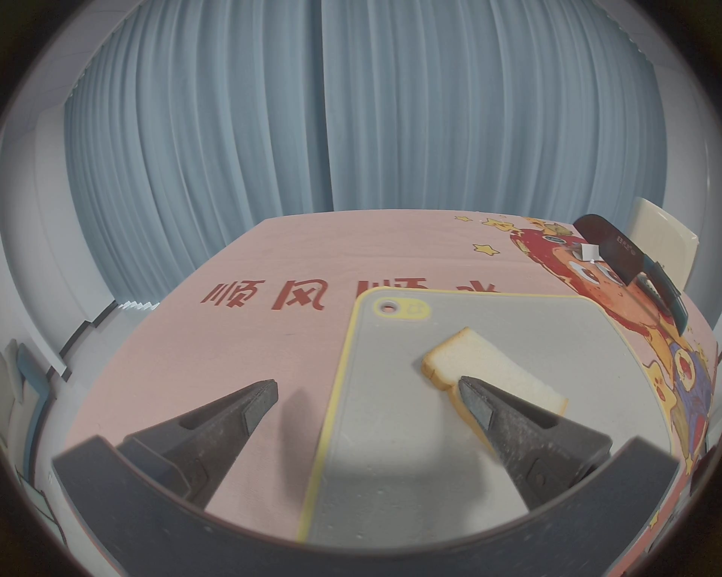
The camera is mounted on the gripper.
Q1. Distance of point x=348, y=197 from the lens, in mm? Digits only.
A1. 858

Q2. Estimate the real-world distance between point x=446, y=162 and point x=348, y=197. Report lengths in mm. Digits only.
A2. 484

Q3. Is point x=188, y=270 at a shallower depth than point x=494, y=152?
A3. no

Q4. Depth of point x=446, y=162 from the viewer, in mm? Digits only.
A4. 748

Q5. Given point x=455, y=407 and point x=438, y=325, return the one closer to the camera.
A5. point x=455, y=407

Q6. is the camera less than 400 mm away from point x=301, y=254
A6. yes

Q7. Judging from the image, how far is point x=455, y=407 from point x=494, y=152, in mm? Digits only.
A7. 1086

